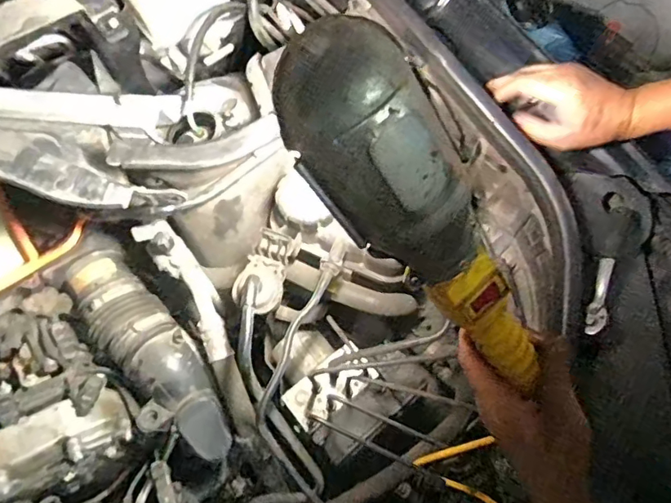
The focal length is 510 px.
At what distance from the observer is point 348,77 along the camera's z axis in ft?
0.812

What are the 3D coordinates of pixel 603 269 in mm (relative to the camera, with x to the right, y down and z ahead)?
(268, 18, 508)

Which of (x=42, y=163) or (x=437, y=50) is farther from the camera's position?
(x=437, y=50)

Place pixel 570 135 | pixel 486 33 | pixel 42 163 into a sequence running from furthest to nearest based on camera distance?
pixel 486 33 > pixel 570 135 > pixel 42 163

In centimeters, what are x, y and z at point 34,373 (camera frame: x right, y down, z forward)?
(-33.3, 13.5, 56.2)

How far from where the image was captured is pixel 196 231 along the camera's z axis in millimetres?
599

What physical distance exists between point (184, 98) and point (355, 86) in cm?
40.2

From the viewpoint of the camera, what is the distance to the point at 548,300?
0.525 metres

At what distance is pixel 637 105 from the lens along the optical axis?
0.506 metres

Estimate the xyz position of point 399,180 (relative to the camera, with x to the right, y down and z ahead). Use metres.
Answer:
(0.034, -0.037, 0.267)

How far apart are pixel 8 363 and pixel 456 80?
0.592 meters

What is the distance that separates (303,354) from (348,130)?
39.2 cm

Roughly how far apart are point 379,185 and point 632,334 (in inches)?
14.92

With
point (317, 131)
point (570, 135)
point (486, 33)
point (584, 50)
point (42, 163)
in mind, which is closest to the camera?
point (317, 131)

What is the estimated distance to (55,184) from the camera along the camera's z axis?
463mm

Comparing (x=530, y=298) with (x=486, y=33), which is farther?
(x=486, y=33)

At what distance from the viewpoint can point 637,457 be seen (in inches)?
18.20

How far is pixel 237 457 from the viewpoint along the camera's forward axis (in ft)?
1.967

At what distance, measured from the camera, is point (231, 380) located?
548 mm

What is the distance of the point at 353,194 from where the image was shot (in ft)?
0.917

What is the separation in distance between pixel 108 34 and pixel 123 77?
0.088m

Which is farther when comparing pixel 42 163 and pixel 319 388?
pixel 319 388
